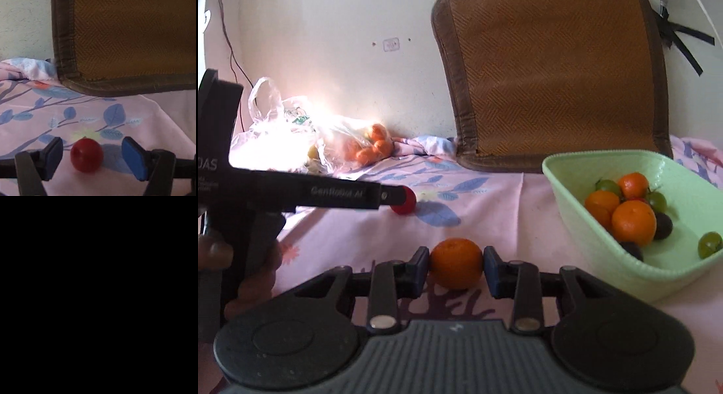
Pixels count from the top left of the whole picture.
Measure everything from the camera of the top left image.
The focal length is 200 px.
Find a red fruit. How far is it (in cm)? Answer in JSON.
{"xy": [87, 158], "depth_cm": 15.4}
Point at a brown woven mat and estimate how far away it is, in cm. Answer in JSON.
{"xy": [139, 18], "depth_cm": 33.4}
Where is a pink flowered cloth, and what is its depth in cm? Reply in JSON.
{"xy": [15, 119], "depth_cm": 21.6}
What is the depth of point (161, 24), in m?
0.351
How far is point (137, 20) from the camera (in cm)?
33.6
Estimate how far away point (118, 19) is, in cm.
32.5
